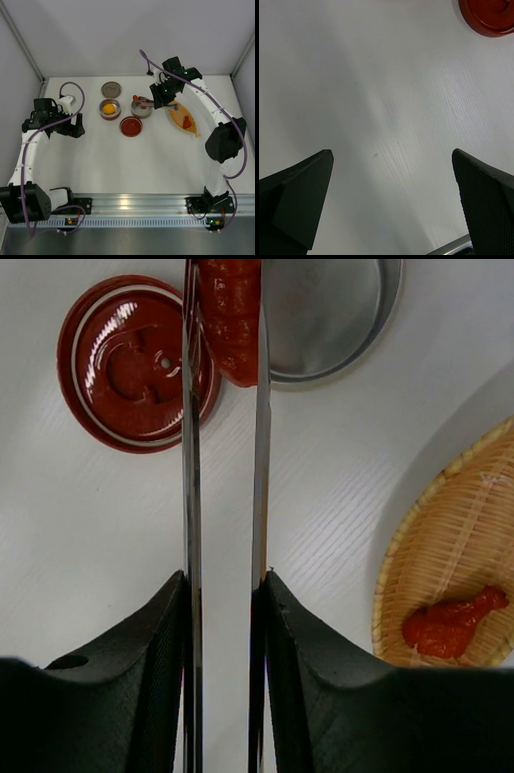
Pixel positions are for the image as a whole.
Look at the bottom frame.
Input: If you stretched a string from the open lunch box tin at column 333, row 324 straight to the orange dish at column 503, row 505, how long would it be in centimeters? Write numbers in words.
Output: seventeen centimetres
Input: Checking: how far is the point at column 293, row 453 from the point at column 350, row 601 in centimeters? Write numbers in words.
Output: twelve centimetres
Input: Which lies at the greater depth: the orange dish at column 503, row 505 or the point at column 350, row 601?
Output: the point at column 350, row 601
